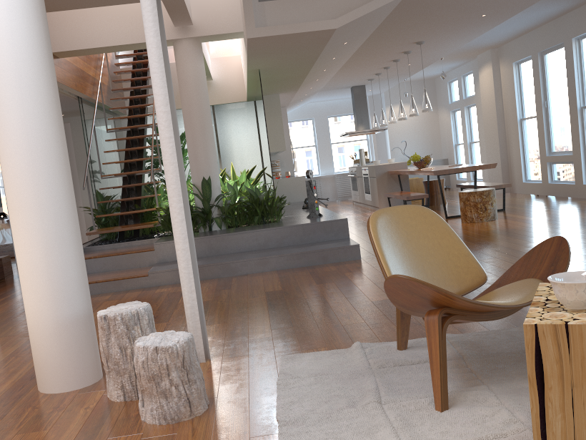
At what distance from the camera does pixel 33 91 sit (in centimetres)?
311

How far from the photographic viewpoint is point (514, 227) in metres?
7.25

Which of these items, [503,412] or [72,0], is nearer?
[503,412]

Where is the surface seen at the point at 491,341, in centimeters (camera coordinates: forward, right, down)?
(317, 99, 61)

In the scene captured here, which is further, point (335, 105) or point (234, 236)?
point (335, 105)

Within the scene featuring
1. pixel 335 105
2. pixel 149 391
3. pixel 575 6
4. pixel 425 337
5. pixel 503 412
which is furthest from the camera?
pixel 335 105

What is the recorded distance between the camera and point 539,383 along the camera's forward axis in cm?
163

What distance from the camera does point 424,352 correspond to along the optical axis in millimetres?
3125

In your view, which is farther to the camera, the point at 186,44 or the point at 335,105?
the point at 335,105

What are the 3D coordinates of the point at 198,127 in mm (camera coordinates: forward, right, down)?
(7293, -1087, -1058)

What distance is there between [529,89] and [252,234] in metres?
6.63

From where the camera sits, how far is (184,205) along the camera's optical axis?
345 cm

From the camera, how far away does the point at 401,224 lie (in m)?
3.06

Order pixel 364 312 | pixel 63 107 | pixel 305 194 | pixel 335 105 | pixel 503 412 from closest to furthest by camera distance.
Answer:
pixel 503 412 < pixel 364 312 < pixel 63 107 < pixel 305 194 < pixel 335 105

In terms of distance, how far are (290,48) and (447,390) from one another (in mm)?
5214

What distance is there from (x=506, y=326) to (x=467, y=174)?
11369mm

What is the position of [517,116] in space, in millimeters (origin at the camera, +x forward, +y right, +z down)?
(11368, 4006, -1852)

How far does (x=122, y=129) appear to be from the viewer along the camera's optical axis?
362 inches

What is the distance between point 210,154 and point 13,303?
104 inches

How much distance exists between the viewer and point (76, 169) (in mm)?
11607

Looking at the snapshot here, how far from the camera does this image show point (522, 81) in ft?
36.8

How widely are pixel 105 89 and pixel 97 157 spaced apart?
1252 mm

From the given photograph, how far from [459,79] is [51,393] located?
41.1 ft
